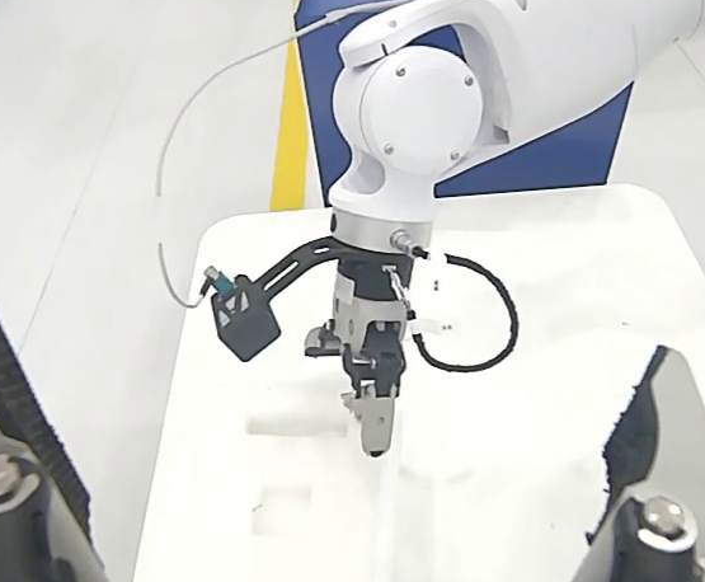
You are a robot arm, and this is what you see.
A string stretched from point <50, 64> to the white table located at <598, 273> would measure 253.0 centimetres.
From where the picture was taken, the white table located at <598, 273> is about 71.1 centimetres away.
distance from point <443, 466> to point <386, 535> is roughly 8.5 centimetres
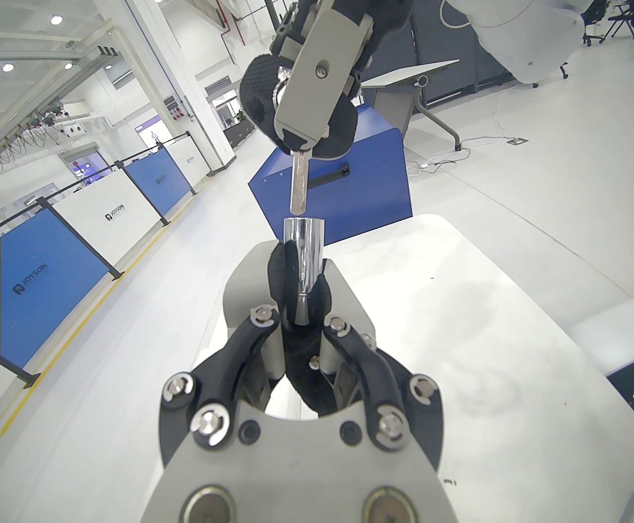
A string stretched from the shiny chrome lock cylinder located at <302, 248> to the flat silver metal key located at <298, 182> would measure 3.3 centimetres.
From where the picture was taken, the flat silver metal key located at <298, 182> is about 11.5 centimetres away.
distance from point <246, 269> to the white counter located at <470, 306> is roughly 40.6 centimetres
